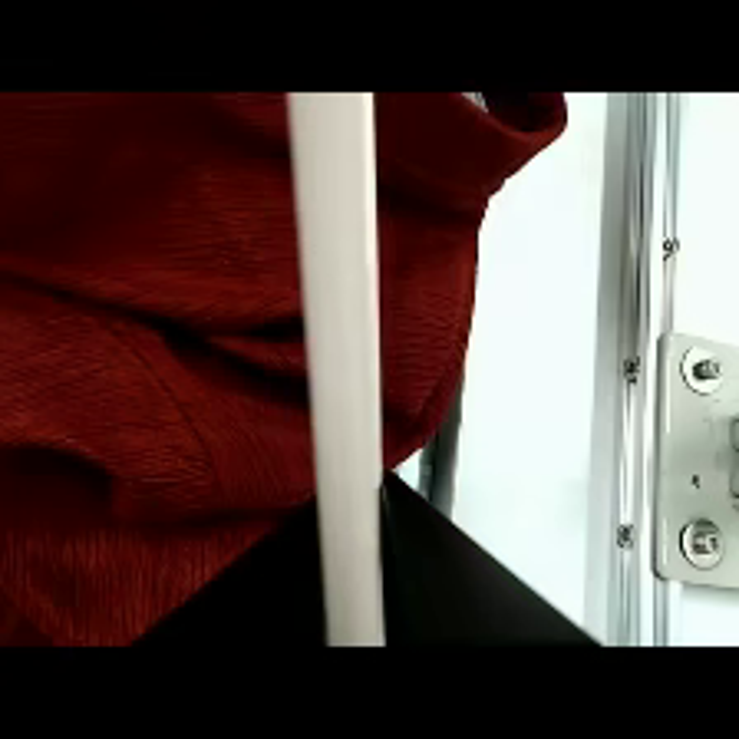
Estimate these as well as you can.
The estimated depth of the surface at (136, 582) from the camera is 218 mm.
The depth of the surface at (100, 410) is 213 mm.
The surface at (704, 278) appears at a camera distance of 356 mm.
